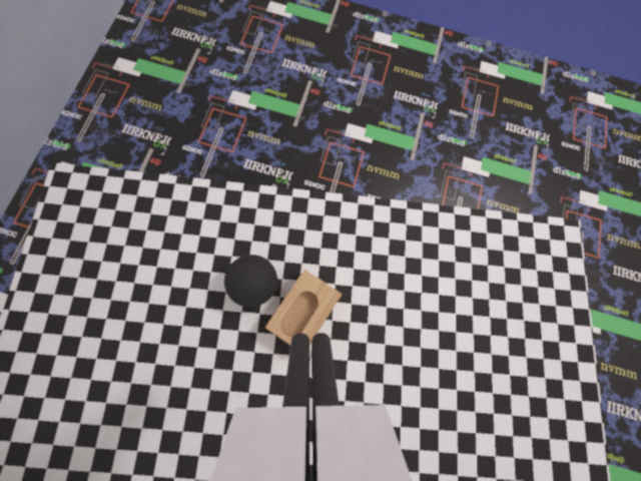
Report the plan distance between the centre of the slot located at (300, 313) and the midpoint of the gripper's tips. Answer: 1.8 cm
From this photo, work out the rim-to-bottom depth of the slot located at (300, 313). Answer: 1.5 cm
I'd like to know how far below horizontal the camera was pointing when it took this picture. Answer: 76°
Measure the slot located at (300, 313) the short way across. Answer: 2.4 cm
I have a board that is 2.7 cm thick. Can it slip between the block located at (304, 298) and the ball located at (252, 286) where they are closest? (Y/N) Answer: N
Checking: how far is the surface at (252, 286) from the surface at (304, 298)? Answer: 6.2 cm
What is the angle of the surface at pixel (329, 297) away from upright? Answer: 90°
